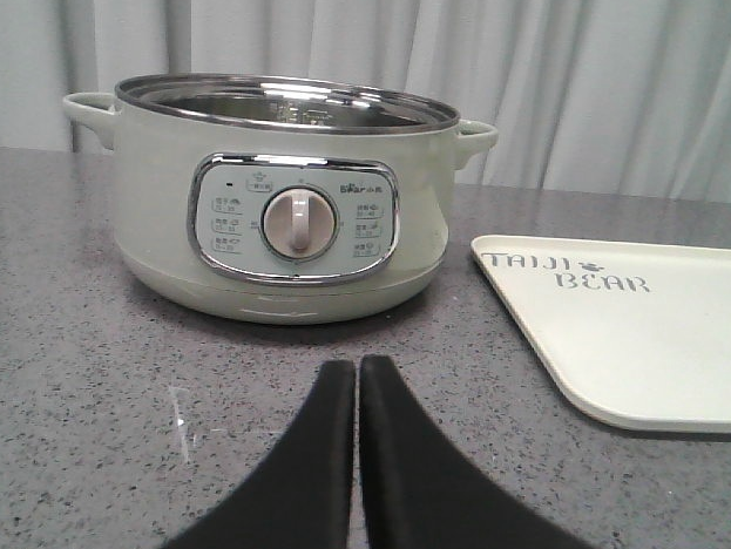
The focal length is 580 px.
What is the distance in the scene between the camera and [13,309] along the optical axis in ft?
1.203

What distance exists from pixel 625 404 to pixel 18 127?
743mm

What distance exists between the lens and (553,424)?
316 millimetres

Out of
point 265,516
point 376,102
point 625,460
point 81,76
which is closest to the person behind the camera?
point 265,516

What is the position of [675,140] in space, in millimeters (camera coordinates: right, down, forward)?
(416, -181, 790)

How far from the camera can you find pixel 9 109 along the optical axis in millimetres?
707

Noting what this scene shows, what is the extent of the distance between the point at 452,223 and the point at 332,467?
549 mm

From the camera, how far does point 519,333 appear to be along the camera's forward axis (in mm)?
404

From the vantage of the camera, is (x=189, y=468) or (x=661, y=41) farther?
(x=661, y=41)

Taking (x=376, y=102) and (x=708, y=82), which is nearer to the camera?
(x=376, y=102)

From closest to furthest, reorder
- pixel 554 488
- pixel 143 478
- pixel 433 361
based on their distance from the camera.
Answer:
pixel 143 478 → pixel 554 488 → pixel 433 361

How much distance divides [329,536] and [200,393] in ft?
0.854

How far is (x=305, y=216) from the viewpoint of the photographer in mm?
303

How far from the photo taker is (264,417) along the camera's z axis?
0.967 feet

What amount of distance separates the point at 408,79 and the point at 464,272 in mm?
336

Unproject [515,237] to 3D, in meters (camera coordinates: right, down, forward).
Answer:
(0.139, -0.034, 0.543)

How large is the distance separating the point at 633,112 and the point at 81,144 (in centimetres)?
71.2

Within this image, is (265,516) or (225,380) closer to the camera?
(265,516)

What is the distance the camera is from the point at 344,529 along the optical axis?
0.066 meters

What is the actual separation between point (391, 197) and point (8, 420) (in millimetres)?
222

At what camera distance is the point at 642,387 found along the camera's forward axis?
1.123 feet

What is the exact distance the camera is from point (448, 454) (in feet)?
0.268

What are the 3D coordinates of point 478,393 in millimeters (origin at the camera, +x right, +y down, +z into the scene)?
(63, 67, 333)
